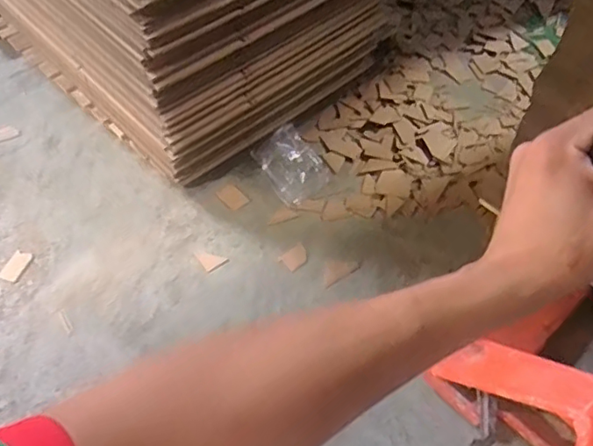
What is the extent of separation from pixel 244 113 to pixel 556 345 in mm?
1144

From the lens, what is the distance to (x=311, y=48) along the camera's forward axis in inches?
67.88

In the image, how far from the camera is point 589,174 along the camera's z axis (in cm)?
29.5

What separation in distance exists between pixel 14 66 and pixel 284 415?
8.910ft

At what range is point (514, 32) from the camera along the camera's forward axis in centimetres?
236.3

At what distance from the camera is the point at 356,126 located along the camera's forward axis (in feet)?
6.68

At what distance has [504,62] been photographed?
2.21 meters

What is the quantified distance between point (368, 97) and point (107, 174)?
1003 mm

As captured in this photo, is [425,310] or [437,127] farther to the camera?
[437,127]

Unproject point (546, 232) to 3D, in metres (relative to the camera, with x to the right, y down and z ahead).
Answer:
(0.133, 0.005, 0.296)

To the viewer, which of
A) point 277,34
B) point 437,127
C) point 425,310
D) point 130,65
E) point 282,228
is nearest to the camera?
point 425,310

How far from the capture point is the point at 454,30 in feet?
7.76

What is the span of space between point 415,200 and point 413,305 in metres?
1.57

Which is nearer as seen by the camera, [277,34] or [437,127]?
[277,34]

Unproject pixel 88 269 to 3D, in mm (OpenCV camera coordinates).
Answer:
(-650, 144, 1737)

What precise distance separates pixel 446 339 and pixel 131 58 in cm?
126.0

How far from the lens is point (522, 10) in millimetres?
2401

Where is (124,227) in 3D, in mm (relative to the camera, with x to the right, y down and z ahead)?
(-561, 16, 1810)

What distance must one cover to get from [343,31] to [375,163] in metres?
0.46

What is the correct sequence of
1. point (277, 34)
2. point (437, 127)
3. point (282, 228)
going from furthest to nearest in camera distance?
point (437, 127), point (282, 228), point (277, 34)

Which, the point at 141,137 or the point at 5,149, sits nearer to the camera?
the point at 141,137

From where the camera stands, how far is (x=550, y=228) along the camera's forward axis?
0.29 meters

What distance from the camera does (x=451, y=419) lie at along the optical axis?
1.40 m
